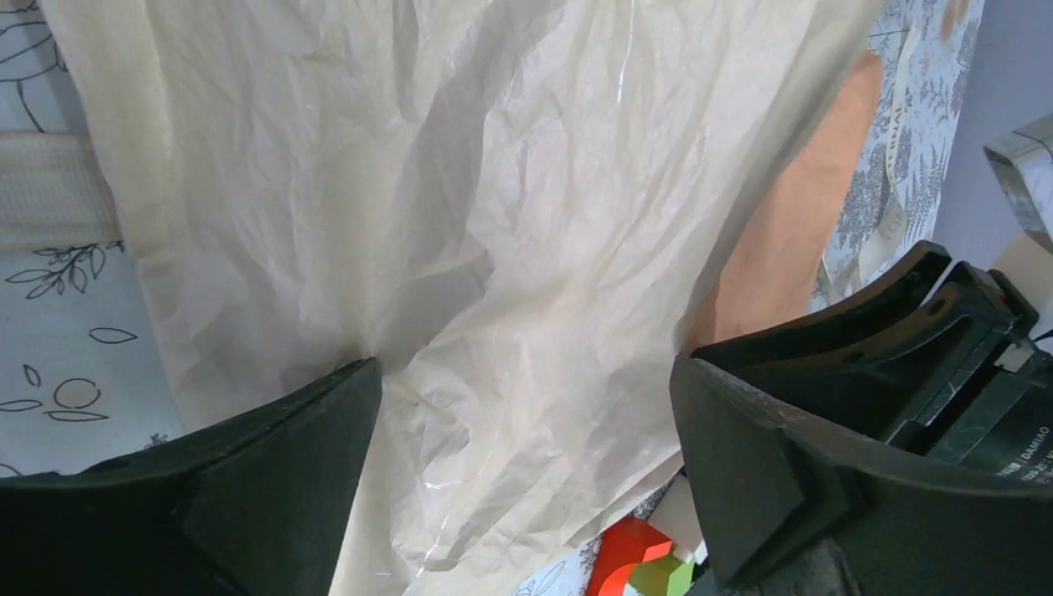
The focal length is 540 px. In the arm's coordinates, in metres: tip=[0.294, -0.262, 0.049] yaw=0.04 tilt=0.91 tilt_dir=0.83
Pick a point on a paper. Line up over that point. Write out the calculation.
Paper: pixel (440, 186)
Where the gripper would land: (466, 346)
Offset right in the image ≈ -0.009 m
Offset up in the image ≈ 0.049 m
Image right, in the arm's axes = (cos(yaw), sin(yaw)) = (cos(0.04), sin(0.04)) = (0.999, 0.040)
Image up, in the arm's axes = (-sin(yaw), cos(yaw)) = (-0.040, 0.999)
Move = offset right × image right + offset up × image up = -0.009 × (0.999, 0.040) + 0.049 × (-0.040, 0.999) = (-0.011, 0.049) m
New position = tip + move = (0.294, -0.262) + (-0.011, 0.049) = (0.283, -0.213) m
Length of the move = √((-0.011)² + 0.049²) = 0.050 m
Already lined up (within 0.02 m)? 0.050 ≥ 0.02, so no
